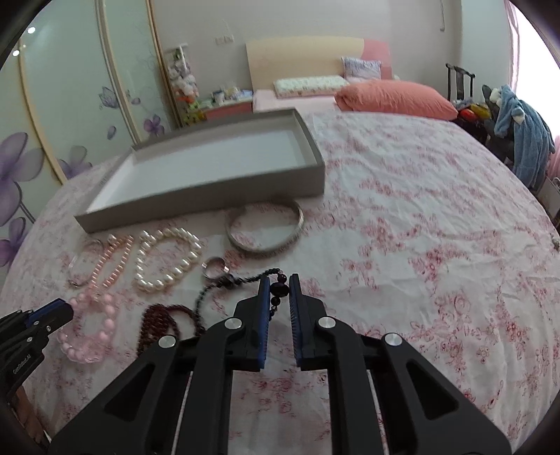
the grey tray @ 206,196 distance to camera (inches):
8
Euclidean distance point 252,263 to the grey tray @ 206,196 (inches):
3
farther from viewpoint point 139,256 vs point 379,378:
point 139,256
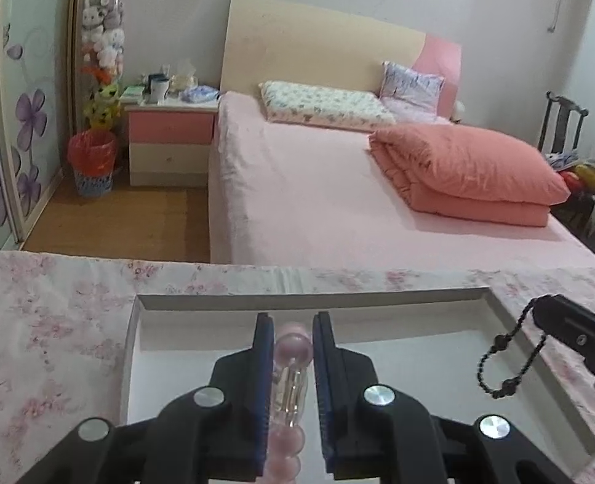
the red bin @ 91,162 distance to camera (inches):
64
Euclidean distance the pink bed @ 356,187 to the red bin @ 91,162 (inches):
50
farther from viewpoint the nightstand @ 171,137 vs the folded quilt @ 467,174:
nightstand
